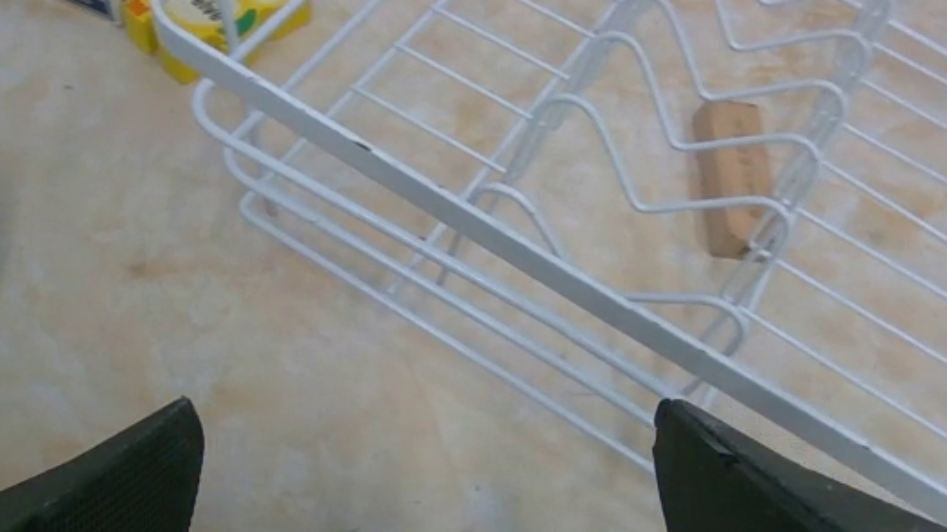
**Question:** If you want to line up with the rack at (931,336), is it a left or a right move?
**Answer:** right

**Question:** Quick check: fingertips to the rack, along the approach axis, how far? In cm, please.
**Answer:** 12.1 centimetres

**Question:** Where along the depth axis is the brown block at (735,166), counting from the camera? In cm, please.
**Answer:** 33.0 centimetres

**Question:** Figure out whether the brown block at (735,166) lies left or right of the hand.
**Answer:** right

